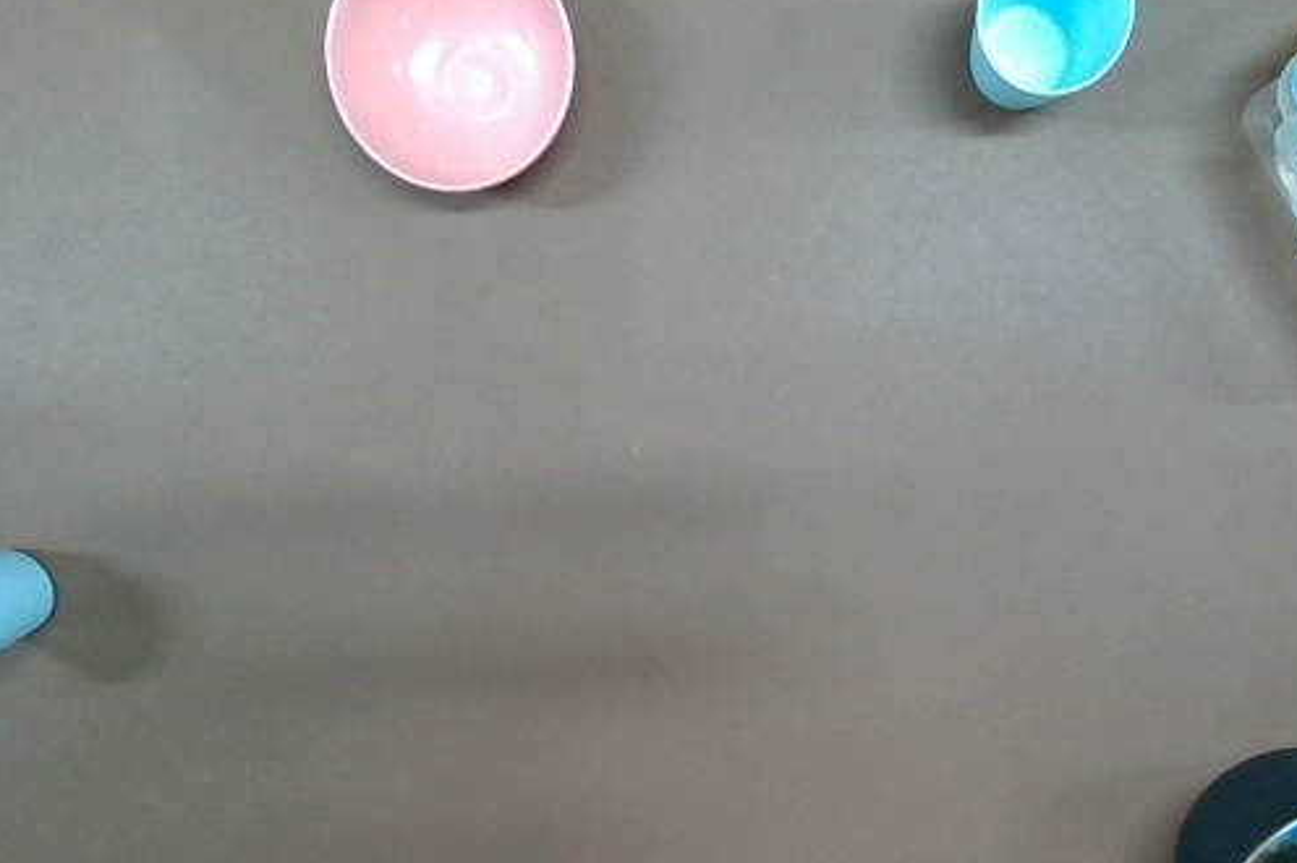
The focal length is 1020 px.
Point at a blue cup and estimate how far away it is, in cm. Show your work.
Location: (1057, 1)
Endpoints: (976, 18), (1133, 18)
Apparent size = 1133 - 976 = 157 px
Real size ≈ 8.5 cm
Depth = focal length · real size / apparent size = 1020 · 8.5 / 157 = 55.2 cm
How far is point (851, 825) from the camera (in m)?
0.67
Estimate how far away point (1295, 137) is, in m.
0.51
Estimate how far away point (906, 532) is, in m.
0.63
